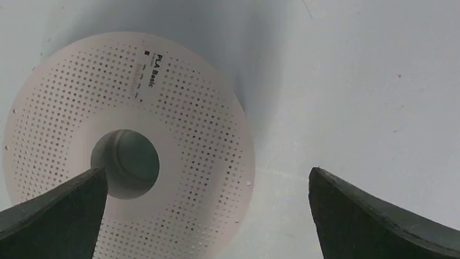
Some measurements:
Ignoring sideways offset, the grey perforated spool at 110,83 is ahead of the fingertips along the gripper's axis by 11 cm.
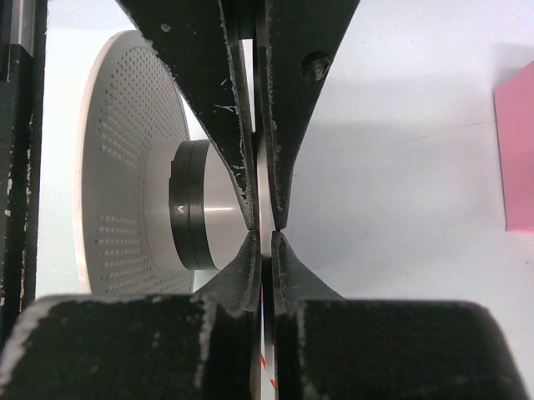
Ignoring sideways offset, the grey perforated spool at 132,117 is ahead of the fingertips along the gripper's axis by 5 cm.
